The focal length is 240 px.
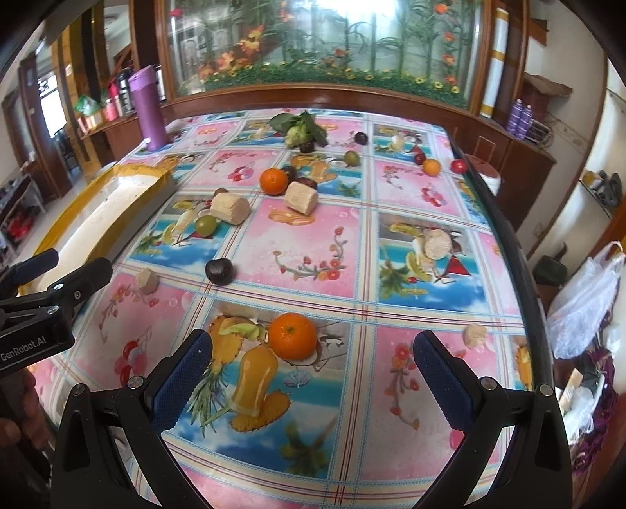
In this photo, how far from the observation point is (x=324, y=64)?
95.5cm

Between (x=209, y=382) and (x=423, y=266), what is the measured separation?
226 millimetres

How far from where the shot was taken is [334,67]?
95.6cm

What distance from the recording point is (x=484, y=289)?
210 mm

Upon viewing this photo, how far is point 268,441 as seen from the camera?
0.130 metres

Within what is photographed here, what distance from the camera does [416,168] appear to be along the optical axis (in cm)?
36.8

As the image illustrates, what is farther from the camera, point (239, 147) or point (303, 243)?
point (239, 147)

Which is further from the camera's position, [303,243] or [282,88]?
[282,88]

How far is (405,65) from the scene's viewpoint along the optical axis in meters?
0.882

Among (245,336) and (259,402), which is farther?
(245,336)

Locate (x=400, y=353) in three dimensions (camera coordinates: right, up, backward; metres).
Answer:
(0.071, -0.074, -0.174)

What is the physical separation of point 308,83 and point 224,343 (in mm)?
1296

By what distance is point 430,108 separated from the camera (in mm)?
951

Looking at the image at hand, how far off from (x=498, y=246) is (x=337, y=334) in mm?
251

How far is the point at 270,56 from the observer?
37.60 inches

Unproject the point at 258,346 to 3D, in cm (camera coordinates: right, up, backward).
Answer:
(-4.1, -6.7, -17.9)

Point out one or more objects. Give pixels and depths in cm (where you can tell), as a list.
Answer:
- orange (293, 336): 15.8 cm
- leafy custard apple (299, 130): 38.2 cm
- green fruit (205, 226): 24.5 cm
- white plastic bag (587, 298)

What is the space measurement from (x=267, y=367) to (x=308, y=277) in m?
0.091
